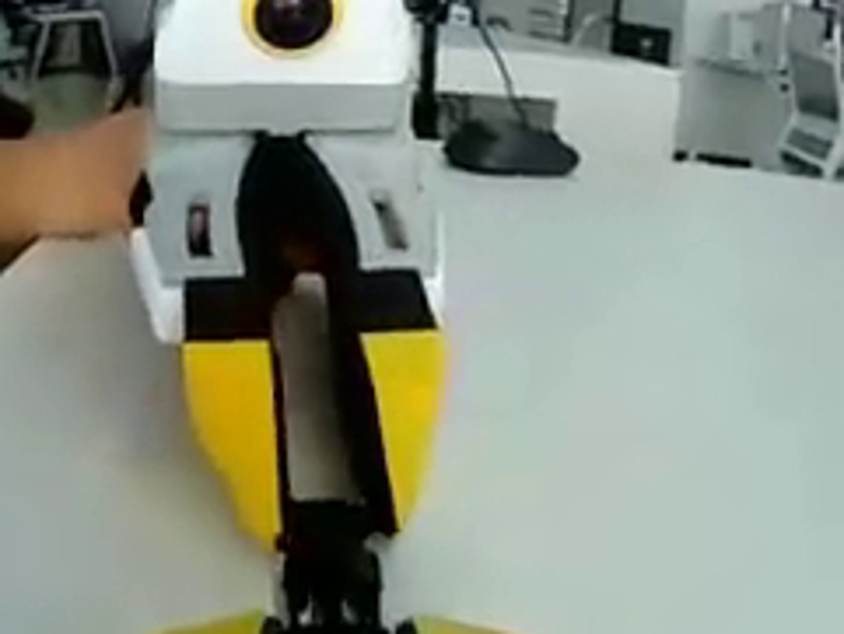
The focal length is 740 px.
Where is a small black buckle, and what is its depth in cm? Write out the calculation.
Position in the image: (334, 590)
Edges: (285, 600), (380, 597)
Apparent size = sqrt((380 - 285)^2 + (600 - 597)^2) = 95 px
True size ≈ 1.8 cm
Depth = focal length * true size / apparent size = 740 * 1.8 / 95 = 14.0 cm
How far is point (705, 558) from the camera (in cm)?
15.7
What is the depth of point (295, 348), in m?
0.254
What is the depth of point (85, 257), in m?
0.337
